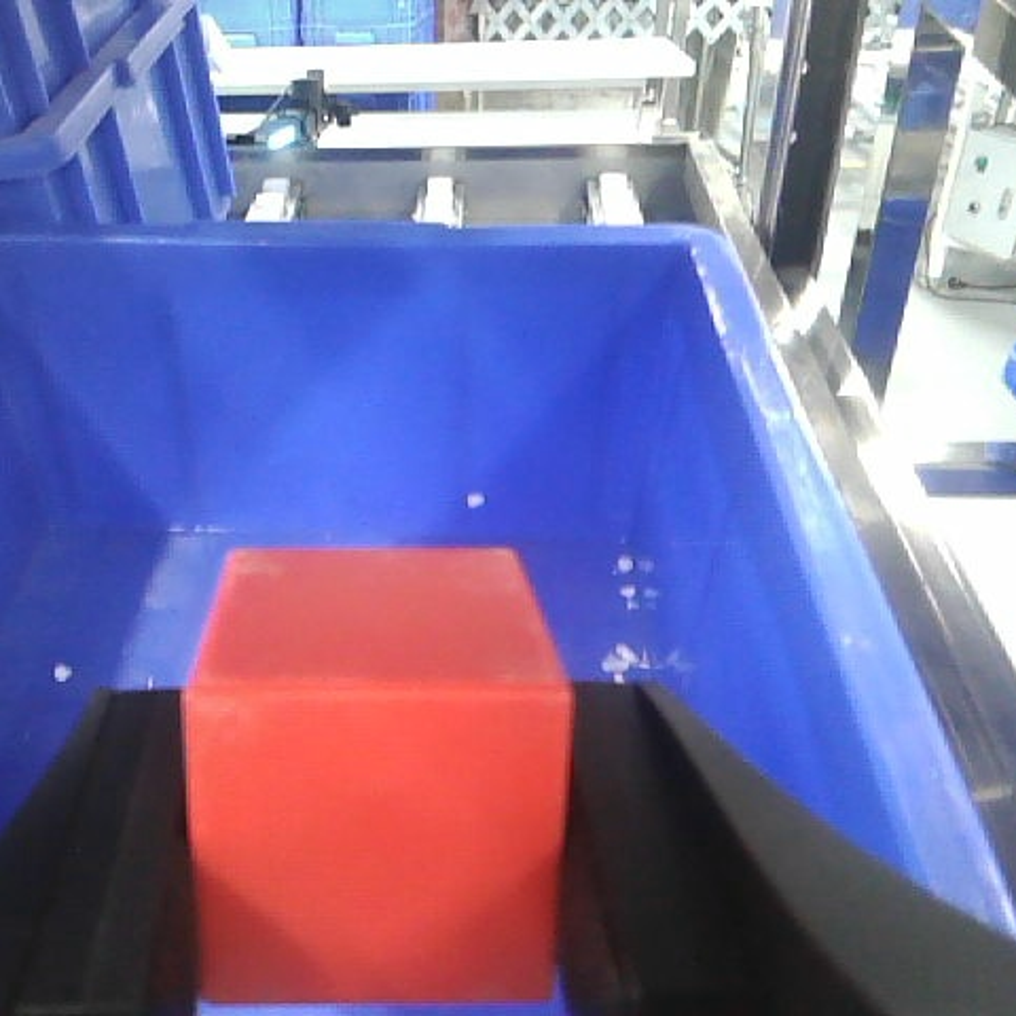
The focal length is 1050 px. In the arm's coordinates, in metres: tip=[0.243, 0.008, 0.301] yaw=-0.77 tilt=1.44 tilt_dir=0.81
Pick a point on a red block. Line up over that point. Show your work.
Red block: at (379, 771)
Going straight down, the gripper lands at: (369, 734)
Gap right in the picture ≈ 0.001 m
Gap up in the picture ≈ -0.020 m
Picture right, in the arm's axes = (cos(yaw), sin(yaw)) = (cos(-0.77), sin(-0.77)) = (0.718, -0.696)
Picture up, in the arm's axes = (-sin(yaw), cos(yaw)) = (0.696, 0.718)
Move = gap right × picture right + gap up × picture up = 0.001 × (0.718, -0.696) + (-0.020) × (0.696, 0.718) = (-0.013, -0.015) m
New position = tip + move = (0.243, 0.008) + (-0.013, -0.015) = (0.230, -0.007) m
Distance to move = √((-0.013)² + (-0.015)²) = 0.01985 m
Lined up before moving (within 0.02 m)? 0.01985 < 0.02, so yes
